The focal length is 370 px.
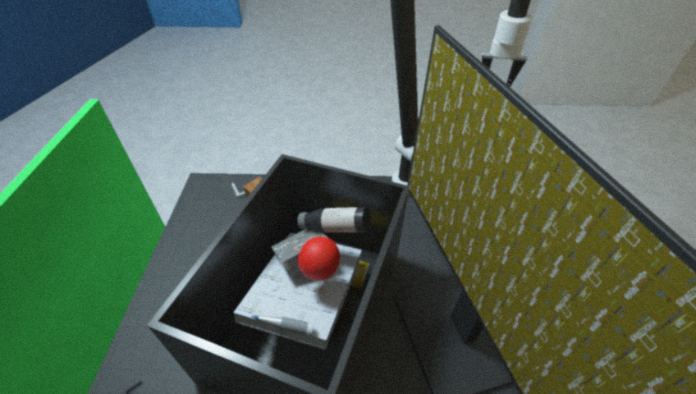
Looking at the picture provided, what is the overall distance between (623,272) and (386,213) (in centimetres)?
44.3

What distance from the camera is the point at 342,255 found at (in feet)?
2.346

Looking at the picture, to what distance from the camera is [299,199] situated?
798mm

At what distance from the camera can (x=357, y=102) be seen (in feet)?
7.992

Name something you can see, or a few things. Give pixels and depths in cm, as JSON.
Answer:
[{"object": "book", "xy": [299, 299], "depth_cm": 61.2}, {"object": "marker", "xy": [288, 324], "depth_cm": 53.9}, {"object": "monitor", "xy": [537, 254], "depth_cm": 42.3}, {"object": "bottle", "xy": [336, 220], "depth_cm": 63.0}]

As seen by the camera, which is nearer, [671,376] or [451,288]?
[671,376]

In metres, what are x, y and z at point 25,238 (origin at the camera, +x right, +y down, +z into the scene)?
(-0.593, 0.076, 0.678)

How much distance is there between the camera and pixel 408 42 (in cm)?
65.4

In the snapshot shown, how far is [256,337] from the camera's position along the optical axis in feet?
2.271

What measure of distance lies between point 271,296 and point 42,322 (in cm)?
48.8

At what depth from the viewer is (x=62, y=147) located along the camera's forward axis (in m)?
0.764

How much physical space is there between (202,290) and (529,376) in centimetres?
47.7

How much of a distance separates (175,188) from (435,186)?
1.568 meters

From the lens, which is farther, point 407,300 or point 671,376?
point 407,300

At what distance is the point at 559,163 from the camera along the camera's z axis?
366mm

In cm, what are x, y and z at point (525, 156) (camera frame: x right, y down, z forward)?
(19.8, -4.5, 41.2)

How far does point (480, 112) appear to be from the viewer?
1.579 ft

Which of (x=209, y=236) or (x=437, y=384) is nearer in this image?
(x=437, y=384)
